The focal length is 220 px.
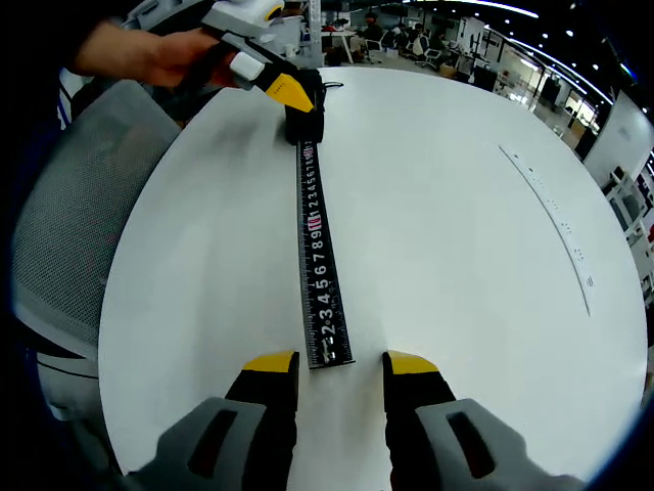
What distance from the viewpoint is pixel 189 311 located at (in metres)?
0.139

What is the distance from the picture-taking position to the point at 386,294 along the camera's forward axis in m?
0.147

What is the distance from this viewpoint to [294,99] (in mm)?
176

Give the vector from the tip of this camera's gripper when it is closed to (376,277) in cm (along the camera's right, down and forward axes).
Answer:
(2.5, -4.3, 2.7)

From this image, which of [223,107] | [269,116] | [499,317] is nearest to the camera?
[499,317]

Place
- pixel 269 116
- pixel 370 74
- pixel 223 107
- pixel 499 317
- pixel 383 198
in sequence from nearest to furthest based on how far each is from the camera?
pixel 499 317
pixel 383 198
pixel 269 116
pixel 223 107
pixel 370 74

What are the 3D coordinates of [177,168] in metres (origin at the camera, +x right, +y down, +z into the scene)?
(-0.228, -0.119, 0.235)

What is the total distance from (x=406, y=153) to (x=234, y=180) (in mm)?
196

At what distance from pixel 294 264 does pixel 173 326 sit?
117mm

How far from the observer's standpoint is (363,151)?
0.226 meters

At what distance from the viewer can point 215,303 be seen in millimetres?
143

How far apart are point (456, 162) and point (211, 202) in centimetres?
28.6

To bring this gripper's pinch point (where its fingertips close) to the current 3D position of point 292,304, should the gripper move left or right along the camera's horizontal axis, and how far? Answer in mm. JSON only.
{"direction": "left", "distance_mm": 34}

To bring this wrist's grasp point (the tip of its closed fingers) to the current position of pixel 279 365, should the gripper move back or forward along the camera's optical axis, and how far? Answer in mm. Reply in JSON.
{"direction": "back", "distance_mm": 38}

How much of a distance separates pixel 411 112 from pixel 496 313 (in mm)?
322

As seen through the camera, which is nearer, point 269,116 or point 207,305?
point 207,305

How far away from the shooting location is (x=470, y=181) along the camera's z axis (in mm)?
207

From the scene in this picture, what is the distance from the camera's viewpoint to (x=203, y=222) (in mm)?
181

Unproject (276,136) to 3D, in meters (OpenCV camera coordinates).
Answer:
(-0.078, -0.150, 0.249)

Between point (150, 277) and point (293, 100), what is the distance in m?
0.224

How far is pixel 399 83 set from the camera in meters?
0.384

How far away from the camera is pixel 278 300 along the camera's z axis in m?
0.145

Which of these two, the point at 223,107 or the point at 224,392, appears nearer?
the point at 224,392

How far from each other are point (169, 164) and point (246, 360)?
0.314m

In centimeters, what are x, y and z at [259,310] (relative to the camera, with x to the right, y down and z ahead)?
(-5.4, 4.2, 14.1)

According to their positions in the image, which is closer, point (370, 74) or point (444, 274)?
point (444, 274)

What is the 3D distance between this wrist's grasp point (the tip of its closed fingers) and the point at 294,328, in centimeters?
3.4
